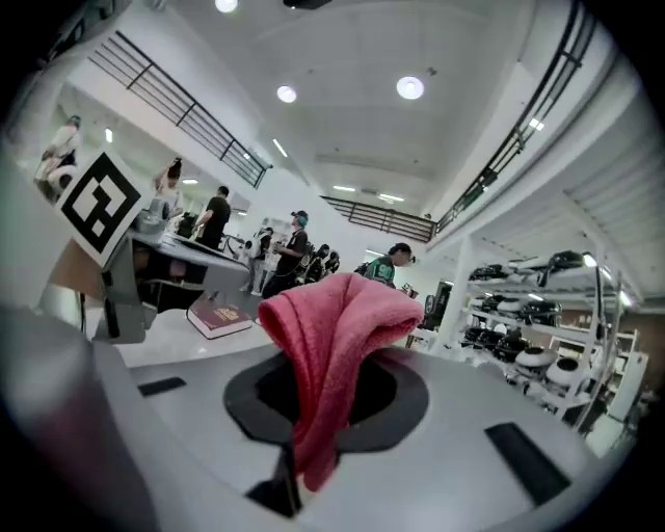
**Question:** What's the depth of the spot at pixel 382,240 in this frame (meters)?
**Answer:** 4.762 m

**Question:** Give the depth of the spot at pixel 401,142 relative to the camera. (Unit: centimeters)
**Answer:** 415.9 cm

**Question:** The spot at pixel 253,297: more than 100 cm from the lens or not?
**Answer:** yes

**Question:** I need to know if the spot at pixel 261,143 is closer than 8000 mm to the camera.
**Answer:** yes

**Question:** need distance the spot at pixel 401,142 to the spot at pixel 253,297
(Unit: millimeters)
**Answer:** 6144 mm

